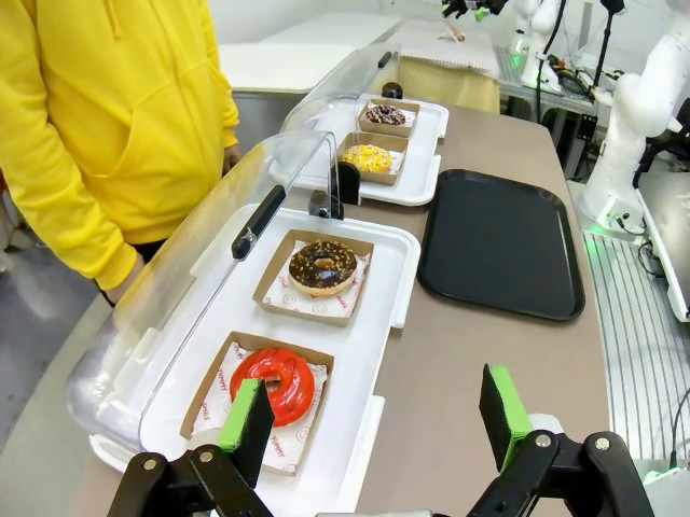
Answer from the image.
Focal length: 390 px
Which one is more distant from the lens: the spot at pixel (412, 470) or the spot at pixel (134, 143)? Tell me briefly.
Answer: The spot at pixel (134, 143), it's more distant.
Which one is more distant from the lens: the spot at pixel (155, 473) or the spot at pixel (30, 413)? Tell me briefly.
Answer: The spot at pixel (30, 413), it's more distant.
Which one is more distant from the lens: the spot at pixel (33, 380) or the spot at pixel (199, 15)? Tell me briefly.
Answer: The spot at pixel (33, 380), it's more distant.
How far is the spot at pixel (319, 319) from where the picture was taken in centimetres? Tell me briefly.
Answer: 48.3 centimeters, roughly.
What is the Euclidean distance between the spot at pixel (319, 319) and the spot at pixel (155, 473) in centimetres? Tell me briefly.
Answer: About 39.5 centimeters apart.
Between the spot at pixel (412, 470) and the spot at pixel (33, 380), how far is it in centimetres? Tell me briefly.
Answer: Somewhere around 194.1 centimeters.
